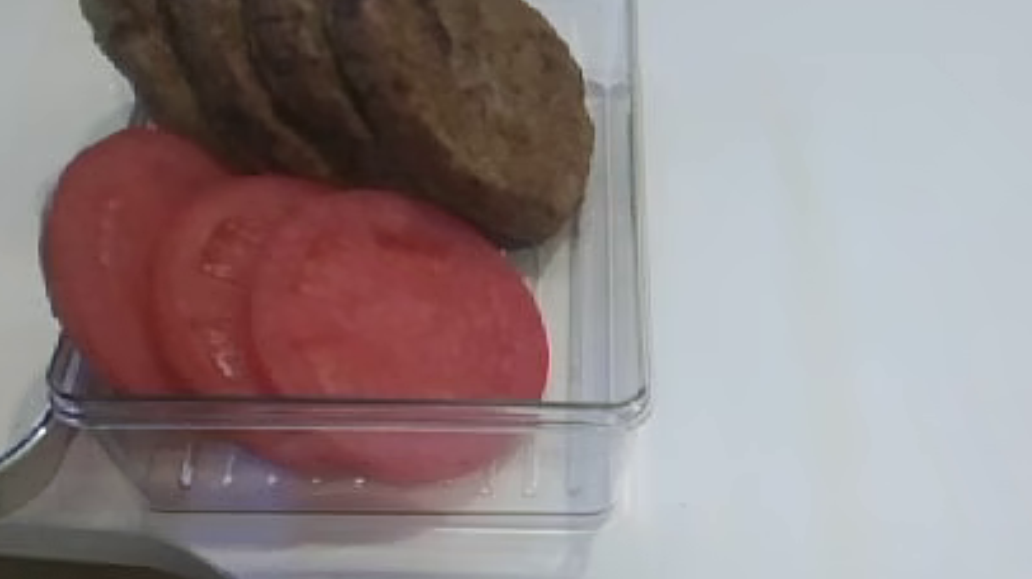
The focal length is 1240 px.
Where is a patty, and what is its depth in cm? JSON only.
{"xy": [471, 92], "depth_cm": 34.6}
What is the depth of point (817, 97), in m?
0.416
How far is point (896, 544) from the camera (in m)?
0.315
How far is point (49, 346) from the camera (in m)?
0.341
